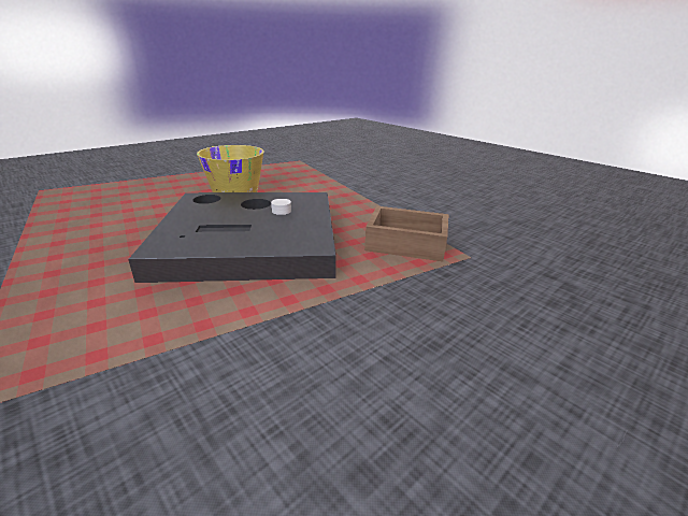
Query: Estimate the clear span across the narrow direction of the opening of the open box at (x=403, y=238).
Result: roughly 5.2 cm
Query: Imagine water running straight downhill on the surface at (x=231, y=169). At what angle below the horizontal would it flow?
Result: roughly 77 degrees
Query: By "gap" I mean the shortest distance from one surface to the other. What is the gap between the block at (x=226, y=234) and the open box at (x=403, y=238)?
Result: roughly 3.6 cm
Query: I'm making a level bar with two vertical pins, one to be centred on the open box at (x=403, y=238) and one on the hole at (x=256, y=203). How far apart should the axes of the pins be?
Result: roughly 18.9 cm
